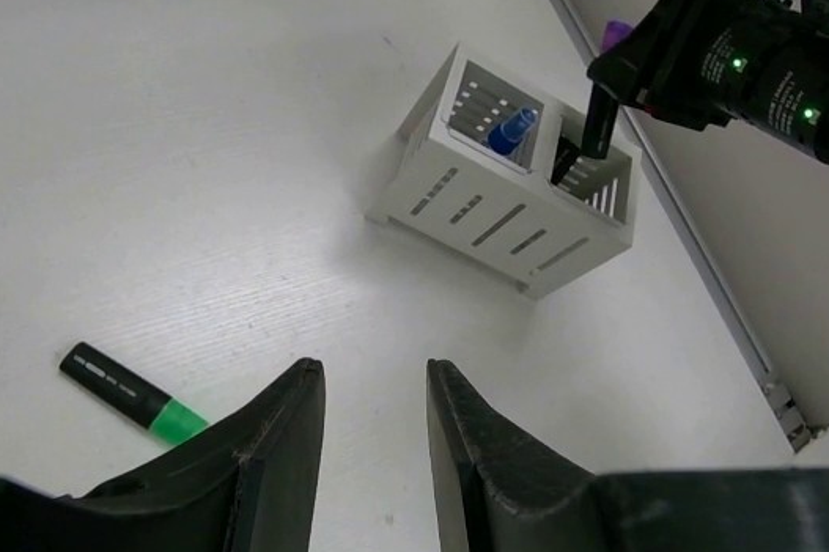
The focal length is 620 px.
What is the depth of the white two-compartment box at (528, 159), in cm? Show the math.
Actual size: about 15.0 cm
Edge pixels: (479, 259), (558, 100)
Size in pixels = sqrt((558 - 479)^2 + (259 - 100)^2) = 178 px
Distance from the camera = focal length * actual size / size in pixels = 620 * 15.0 / 178 = 52.2 cm
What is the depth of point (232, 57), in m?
0.551
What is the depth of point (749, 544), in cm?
3.2
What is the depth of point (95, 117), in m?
0.482
